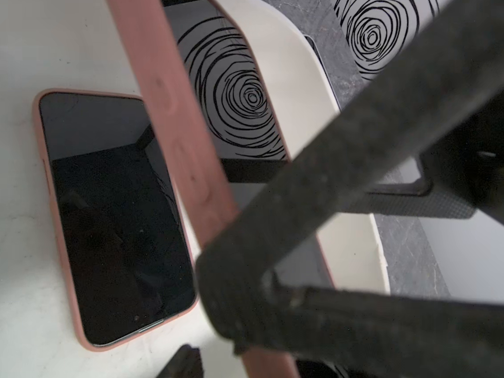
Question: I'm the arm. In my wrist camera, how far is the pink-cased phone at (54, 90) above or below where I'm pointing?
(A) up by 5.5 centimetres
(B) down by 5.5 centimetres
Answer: (A) up by 5.5 centimetres

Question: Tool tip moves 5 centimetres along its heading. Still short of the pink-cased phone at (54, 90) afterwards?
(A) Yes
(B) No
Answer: (A) Yes

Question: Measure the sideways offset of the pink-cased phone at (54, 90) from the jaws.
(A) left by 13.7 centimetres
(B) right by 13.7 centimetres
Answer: (A) left by 13.7 centimetres

